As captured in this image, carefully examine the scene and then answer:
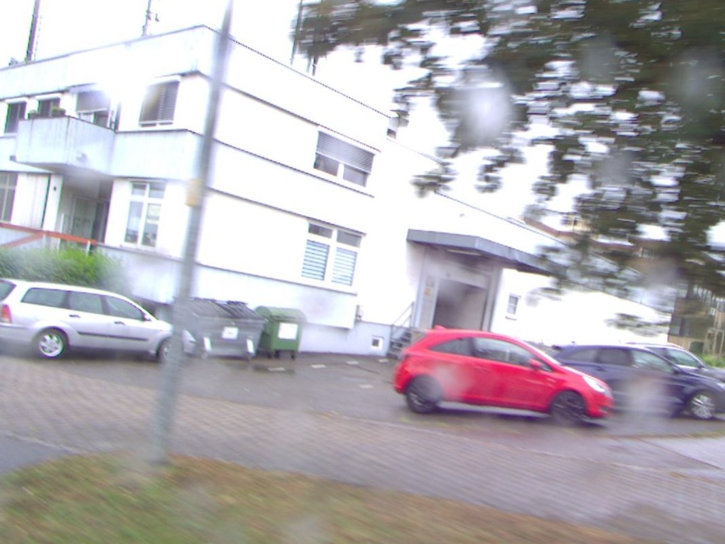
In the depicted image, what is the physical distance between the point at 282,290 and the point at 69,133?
727 centimetres

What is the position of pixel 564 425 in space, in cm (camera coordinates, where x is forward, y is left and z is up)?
(1090, -342, -250)

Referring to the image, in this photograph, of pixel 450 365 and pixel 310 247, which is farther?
pixel 310 247

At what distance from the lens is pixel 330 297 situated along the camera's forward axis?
2285cm

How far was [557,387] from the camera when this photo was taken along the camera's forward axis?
11.0m

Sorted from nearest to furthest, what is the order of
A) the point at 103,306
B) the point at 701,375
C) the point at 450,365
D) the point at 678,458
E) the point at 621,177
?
1. the point at 621,177
2. the point at 678,458
3. the point at 450,365
4. the point at 701,375
5. the point at 103,306

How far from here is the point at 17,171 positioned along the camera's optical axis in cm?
2801

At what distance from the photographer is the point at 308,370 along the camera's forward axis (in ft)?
61.6

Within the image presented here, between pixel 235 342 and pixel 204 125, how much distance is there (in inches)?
545

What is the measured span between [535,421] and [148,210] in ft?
44.7

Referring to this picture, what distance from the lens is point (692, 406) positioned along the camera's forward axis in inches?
530

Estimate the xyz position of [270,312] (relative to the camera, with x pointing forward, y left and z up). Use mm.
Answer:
(20076, 2580, -1170)

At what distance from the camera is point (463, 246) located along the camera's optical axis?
23.6 m

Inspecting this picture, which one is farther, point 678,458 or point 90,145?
point 90,145

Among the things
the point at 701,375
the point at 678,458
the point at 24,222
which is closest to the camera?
the point at 678,458

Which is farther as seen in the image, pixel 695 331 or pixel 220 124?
pixel 220 124

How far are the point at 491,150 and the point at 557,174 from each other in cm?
215

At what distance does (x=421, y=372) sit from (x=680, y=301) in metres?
7.46

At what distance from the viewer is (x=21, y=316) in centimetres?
1410

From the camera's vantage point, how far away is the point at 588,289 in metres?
4.33

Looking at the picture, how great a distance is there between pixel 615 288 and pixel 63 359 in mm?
12804

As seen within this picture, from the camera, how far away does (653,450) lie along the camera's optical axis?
8957 millimetres

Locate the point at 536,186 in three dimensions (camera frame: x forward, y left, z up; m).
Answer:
(5.56, -1.45, 0.69)
